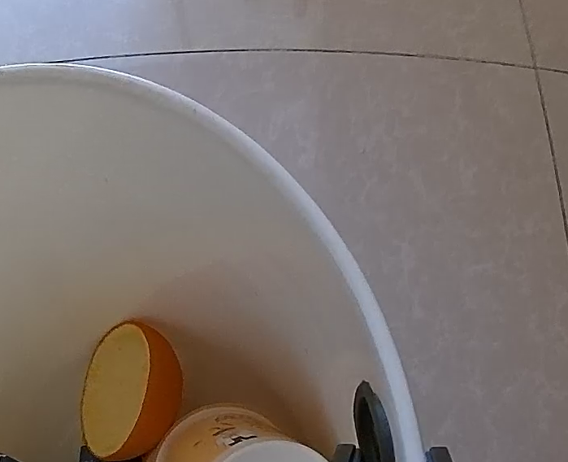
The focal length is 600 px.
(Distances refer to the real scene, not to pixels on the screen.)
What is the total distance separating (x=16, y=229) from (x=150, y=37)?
329mm

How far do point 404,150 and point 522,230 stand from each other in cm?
10.9

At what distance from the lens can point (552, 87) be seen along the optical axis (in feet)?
1.623

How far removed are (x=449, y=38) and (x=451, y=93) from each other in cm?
5.7

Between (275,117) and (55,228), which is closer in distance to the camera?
(55,228)

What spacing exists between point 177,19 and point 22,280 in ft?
1.132

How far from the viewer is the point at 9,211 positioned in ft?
0.654

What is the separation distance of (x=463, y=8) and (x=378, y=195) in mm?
210

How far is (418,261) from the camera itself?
1.413 feet

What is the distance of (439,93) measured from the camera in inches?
19.13

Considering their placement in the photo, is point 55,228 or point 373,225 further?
point 373,225

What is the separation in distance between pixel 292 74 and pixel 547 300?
0.260m

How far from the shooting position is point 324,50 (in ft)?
1.605

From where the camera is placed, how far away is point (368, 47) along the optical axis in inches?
19.38

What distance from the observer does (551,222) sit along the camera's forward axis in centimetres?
44.2

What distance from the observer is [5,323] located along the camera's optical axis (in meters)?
0.223

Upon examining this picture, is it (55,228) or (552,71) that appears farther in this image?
(552,71)

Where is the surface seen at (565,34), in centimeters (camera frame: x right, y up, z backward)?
(25.5, 19.6, -52.2)

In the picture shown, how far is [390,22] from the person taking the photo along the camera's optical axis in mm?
506

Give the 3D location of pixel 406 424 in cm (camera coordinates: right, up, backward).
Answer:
(2.1, -3.4, -10.3)

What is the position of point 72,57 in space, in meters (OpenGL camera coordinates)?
(-0.181, 0.150, -0.488)
